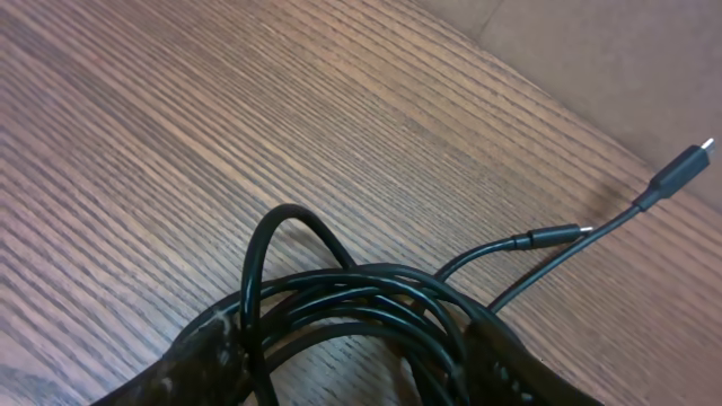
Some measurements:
Comparing how far the spot at pixel x=267, y=340 and the spot at pixel x=654, y=258 are from the camera, the farther is the spot at pixel x=654, y=258.
Along the camera's viewing axis, the spot at pixel x=592, y=137 is 8.4 inches out.
Looking through the camera, the spot at pixel x=672, y=33 is about 6.6 inches away.
Of the spot at pixel x=504, y=377 and the spot at pixel x=385, y=302, nearest the camera position is the spot at pixel x=504, y=377.
Measured point to point, the spot at pixel x=504, y=377 and the spot at pixel x=267, y=340 are 3.5 inches apart.
The spot at pixel x=407, y=305 is at a depth of 5.6 inches.
The spot at pixel x=385, y=302 and the spot at pixel x=672, y=33 sit about 7.1 inches from each other.
